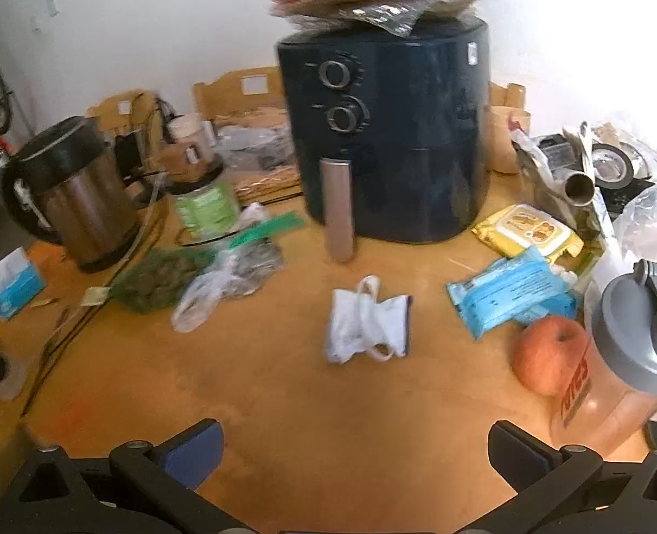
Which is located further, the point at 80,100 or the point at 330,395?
the point at 80,100

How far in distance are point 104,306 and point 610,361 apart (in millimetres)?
628

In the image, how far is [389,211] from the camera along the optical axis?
49.2 cm

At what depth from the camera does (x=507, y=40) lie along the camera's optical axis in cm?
57.1

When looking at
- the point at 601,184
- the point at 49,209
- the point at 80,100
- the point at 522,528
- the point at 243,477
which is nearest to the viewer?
the point at 522,528

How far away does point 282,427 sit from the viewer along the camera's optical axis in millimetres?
368

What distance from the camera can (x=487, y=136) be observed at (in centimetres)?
50.3

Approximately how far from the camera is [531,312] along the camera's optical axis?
390 mm

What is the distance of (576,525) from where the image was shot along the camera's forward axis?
0.052 meters

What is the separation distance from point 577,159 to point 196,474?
503 millimetres

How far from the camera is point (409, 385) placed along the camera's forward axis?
0.378 m

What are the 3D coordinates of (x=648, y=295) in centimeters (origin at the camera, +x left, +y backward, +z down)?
(-19.1, -18.9, 1.0)

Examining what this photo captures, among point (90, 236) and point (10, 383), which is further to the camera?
point (90, 236)

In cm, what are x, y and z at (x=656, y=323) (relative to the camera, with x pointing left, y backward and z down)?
(-18.3, -17.2, 2.5)

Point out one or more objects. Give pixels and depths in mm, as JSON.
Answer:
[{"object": "tall shaker", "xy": [634, 361], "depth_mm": 179}, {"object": "apple", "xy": [550, 354], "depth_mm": 313}, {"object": "air fryer", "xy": [390, 138], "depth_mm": 424}]

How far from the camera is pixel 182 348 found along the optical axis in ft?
1.537

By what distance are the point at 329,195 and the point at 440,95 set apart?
0.534 feet

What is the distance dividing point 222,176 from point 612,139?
1.847ft
